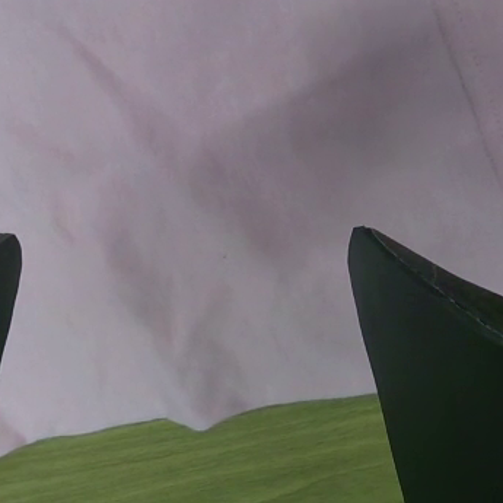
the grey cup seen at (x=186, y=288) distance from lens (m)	grey cup not found
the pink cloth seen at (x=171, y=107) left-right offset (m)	left: 0.006
